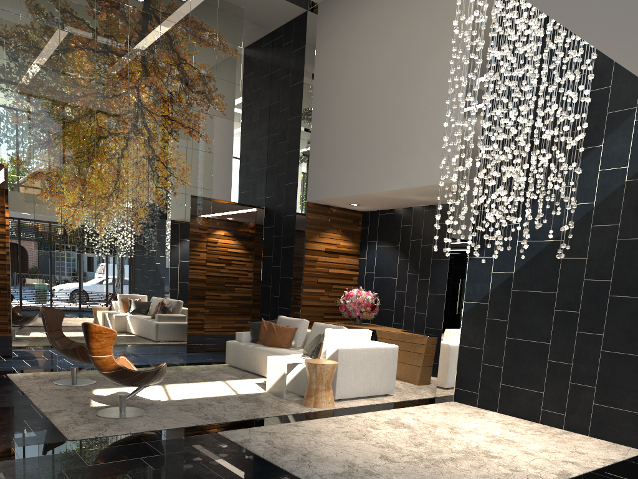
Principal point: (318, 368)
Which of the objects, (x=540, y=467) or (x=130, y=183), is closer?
(x=540, y=467)

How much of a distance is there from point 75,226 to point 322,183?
3.90m

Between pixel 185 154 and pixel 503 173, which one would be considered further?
pixel 185 154

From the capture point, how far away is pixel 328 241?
9706 mm

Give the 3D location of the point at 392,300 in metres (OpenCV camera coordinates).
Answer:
(1.32, -1.22, 9.58)

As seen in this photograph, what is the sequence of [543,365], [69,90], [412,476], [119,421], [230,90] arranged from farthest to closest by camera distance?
[230,90] > [69,90] > [543,365] > [119,421] > [412,476]

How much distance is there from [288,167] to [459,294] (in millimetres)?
4556

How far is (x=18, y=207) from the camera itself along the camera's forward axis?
7861 mm

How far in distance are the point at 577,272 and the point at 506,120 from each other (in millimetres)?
1884

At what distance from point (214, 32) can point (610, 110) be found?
5990 mm

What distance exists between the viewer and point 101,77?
7432 mm

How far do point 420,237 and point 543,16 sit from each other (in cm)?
437

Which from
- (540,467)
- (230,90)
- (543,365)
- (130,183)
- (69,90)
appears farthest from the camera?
(230,90)

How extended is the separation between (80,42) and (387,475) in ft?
23.3

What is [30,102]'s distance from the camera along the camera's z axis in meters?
6.97

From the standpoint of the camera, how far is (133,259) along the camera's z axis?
8990 mm

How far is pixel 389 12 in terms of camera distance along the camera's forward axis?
24.9 ft

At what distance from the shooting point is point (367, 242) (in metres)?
10.0

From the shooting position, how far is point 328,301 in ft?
32.6

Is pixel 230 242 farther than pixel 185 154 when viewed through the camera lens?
Yes

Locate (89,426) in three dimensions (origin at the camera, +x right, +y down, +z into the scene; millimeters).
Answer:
(-2062, 522, 4825)

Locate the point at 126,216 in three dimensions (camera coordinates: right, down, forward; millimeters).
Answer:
(-2838, -2250, 7931)

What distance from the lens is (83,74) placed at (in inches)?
287
